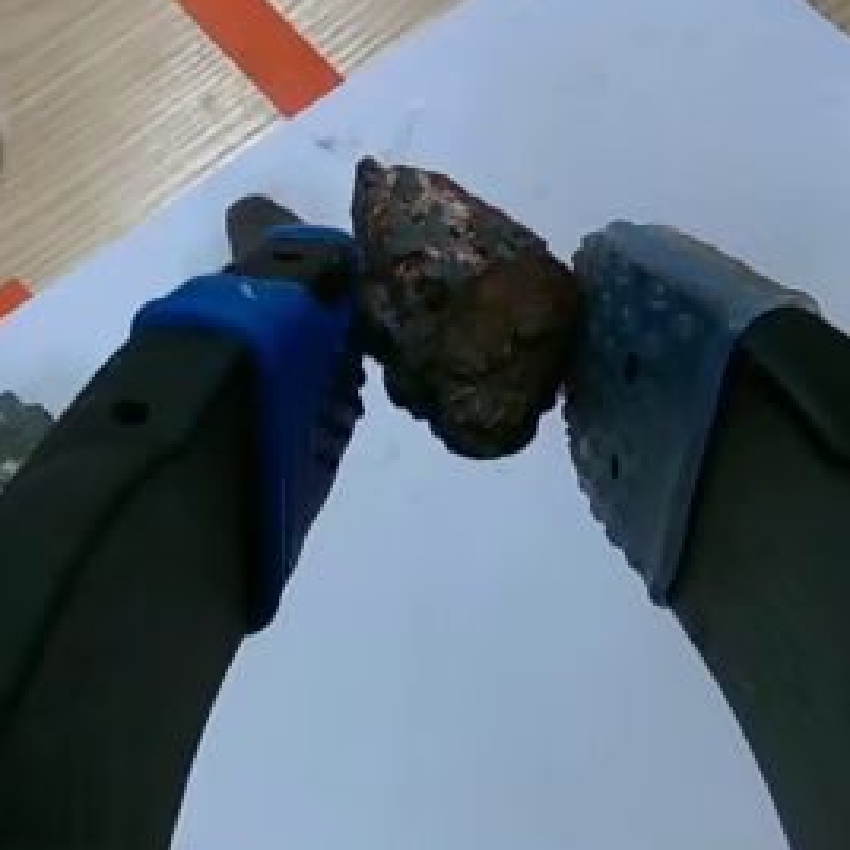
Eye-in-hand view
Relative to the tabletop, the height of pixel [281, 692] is 0 mm.
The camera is 282 mm above the tabletop.
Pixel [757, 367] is 181 mm above the tabletop.
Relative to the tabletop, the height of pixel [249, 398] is 172 mm.
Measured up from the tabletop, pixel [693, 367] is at 173 mm.
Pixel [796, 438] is 184 mm above the tabletop.
